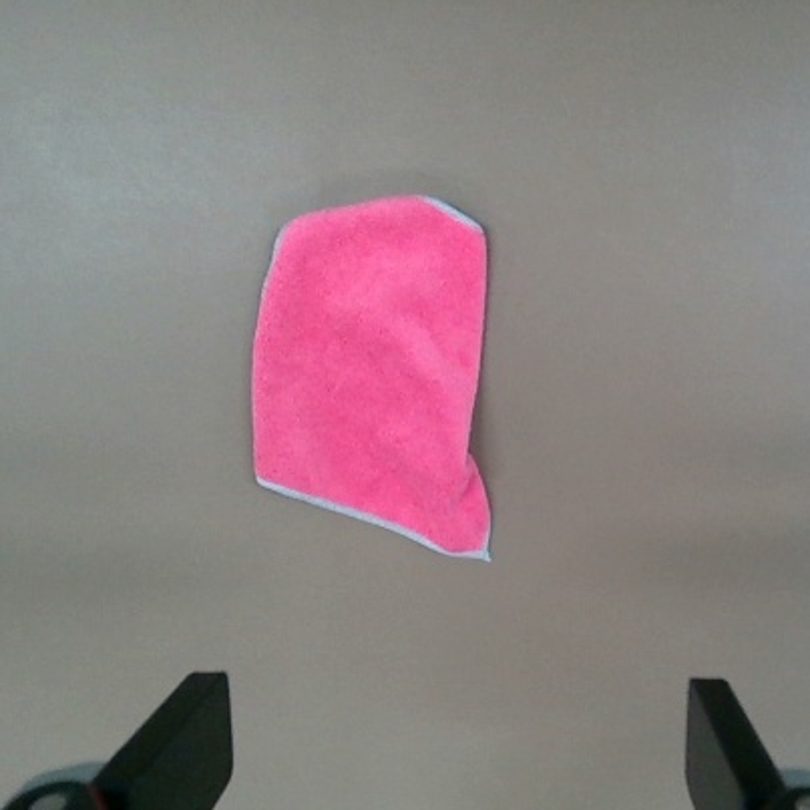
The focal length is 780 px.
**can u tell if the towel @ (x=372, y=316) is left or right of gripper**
left

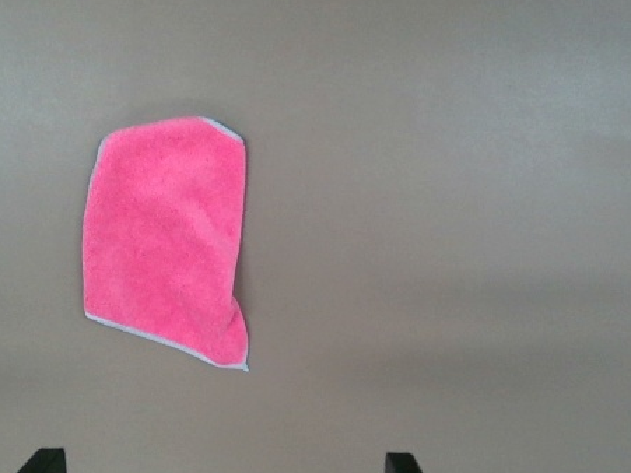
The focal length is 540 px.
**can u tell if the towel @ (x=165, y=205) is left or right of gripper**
left

